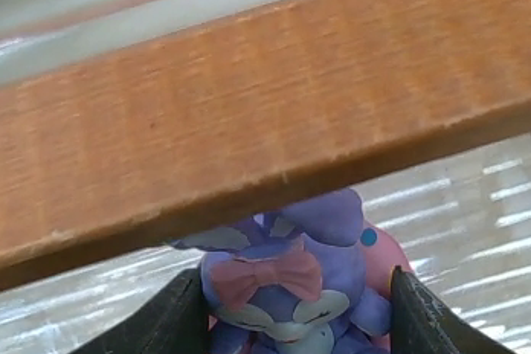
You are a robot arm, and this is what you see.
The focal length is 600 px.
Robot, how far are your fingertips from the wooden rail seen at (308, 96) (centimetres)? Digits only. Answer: 9.2
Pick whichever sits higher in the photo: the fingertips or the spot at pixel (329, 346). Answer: The fingertips.
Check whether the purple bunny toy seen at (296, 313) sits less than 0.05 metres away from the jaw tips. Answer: Yes.
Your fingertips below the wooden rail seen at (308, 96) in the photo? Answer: Yes.
